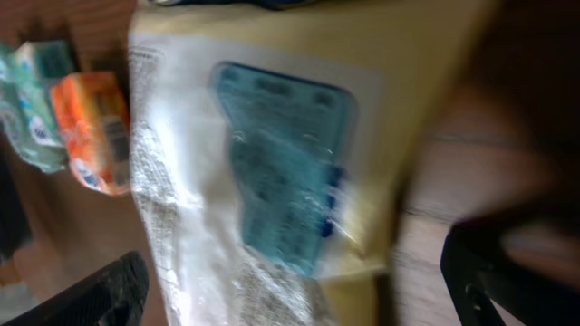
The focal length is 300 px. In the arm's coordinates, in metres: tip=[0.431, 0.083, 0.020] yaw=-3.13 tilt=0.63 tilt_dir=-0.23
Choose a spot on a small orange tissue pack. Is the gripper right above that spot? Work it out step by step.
Small orange tissue pack: pixel (91, 112)
Spot straight below the gripper: (286, 269)
Error right in the image: about -0.144 m
Error up in the image: about 0.040 m
Image right, in the arm's axes = (cos(yaw), sin(yaw)) = (cos(-3.13), sin(-3.13)) = (-1.000, -0.012)
Image up, in the arm's axes = (-sin(yaw), cos(yaw)) = (0.012, -1.000)
Move = error right * image right + error up * image up = -0.144 * (-1.000, -0.012) + 0.040 * (0.012, -1.000) = (0.144, -0.038) m
New position = tip + move = (0.431, 0.083) + (0.144, -0.038) = (0.575, 0.045) m
Length of the move = sqrt(0.144^2 + (-0.038)^2) = 0.149 m
Lined up (within 0.02 m)? 0.149 >= 0.02, so no
